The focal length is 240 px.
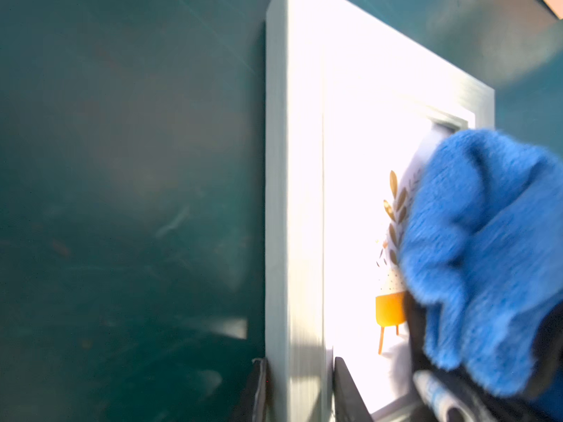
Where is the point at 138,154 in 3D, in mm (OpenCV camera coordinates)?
(-46, -17, 82)

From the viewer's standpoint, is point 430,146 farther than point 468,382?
Yes

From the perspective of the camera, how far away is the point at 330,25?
0.087 meters

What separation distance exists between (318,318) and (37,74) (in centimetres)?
10.8

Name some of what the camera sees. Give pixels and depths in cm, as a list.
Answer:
- bunched cloth [491,238]: 8.6 cm

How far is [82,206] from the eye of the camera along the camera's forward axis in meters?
0.076

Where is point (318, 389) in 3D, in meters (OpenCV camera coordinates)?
(0.013, 0.057, 0.078)

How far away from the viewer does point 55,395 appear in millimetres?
72

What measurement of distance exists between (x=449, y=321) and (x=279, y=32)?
0.389 ft

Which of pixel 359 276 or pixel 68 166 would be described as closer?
pixel 68 166

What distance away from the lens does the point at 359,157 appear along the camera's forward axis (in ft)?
0.345

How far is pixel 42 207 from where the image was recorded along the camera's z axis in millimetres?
73

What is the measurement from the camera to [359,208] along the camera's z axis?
10.4cm

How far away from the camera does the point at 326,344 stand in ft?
0.261

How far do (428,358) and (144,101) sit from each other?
0.156 meters

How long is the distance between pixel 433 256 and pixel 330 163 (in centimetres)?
5.7

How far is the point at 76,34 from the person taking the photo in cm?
7.7
